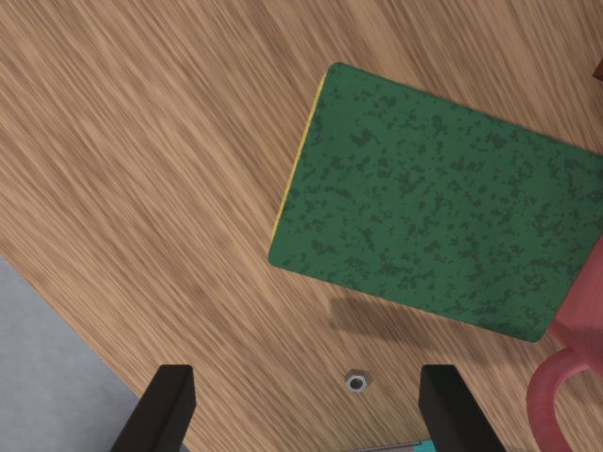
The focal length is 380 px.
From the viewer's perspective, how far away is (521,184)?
0.429 feet

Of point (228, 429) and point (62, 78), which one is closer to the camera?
point (62, 78)

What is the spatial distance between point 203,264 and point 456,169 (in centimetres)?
11.5

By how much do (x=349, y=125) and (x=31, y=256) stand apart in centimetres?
15.5

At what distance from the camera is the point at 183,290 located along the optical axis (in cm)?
18.0

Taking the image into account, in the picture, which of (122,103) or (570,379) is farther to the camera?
(570,379)

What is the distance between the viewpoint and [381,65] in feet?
0.504

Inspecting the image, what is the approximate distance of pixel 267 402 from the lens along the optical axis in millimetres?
198

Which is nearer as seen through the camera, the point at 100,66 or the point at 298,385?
the point at 100,66

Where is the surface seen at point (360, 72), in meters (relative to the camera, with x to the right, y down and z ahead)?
(0.019, -0.049, 0.120)

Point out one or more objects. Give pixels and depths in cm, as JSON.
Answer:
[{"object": "sponge", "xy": [436, 205], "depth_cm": 13.2}, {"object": "nut", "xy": [358, 384], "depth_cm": 19.3}]

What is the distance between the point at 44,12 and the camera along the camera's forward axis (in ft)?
0.481

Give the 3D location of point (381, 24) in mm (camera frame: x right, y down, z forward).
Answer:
(31, -79, 149)

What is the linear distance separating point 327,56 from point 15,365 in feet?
4.801

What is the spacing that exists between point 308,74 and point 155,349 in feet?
0.484

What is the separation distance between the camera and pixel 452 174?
0.425 feet

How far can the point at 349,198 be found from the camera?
0.431 ft

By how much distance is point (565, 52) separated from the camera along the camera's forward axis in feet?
0.503
